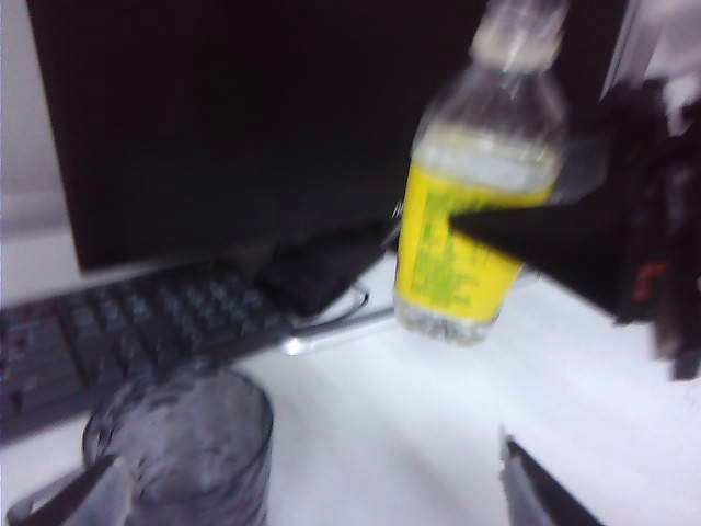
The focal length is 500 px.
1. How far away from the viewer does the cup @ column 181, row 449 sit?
26.7 cm
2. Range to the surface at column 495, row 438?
34.9 cm
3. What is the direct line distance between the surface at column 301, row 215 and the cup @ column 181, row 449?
20.3 cm
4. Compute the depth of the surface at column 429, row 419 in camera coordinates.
35.9 cm
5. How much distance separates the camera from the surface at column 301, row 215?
40.6 cm
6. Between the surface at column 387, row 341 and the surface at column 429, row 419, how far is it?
9.0 cm
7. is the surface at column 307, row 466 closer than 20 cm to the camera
No
